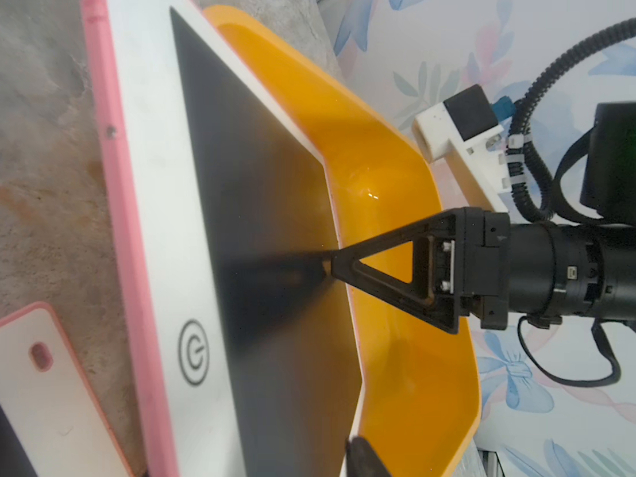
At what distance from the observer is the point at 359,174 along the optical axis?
373 mm

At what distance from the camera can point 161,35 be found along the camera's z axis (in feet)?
0.278

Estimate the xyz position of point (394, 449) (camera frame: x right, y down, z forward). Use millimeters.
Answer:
(53, 144, 292)

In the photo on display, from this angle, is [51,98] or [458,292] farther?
[458,292]

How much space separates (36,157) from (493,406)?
0.714m

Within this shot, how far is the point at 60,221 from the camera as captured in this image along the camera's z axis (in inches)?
6.06

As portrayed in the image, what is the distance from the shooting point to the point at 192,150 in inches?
3.52

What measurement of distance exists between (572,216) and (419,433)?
18.0 cm

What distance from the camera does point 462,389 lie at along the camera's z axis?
34.5cm

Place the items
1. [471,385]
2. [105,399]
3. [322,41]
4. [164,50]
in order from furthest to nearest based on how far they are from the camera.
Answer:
1. [322,41]
2. [471,385]
3. [105,399]
4. [164,50]

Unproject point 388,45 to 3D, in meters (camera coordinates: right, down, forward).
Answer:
(0.089, -0.240, 0.526)

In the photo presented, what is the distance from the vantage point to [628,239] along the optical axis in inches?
9.80

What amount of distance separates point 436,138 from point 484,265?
9.2cm

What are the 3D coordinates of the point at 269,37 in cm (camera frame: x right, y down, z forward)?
(-2.7, -10.1, 20.4)

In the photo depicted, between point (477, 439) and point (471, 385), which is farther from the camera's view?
point (477, 439)

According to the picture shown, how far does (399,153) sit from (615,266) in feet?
0.574

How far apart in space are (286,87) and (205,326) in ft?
0.637

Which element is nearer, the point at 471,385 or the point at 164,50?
the point at 164,50

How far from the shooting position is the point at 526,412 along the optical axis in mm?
651

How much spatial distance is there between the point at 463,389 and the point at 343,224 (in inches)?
6.45

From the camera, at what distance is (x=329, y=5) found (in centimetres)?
53.1

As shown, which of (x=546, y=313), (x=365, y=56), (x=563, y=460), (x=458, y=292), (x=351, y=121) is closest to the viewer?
(x=458, y=292)

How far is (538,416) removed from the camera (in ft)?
2.119
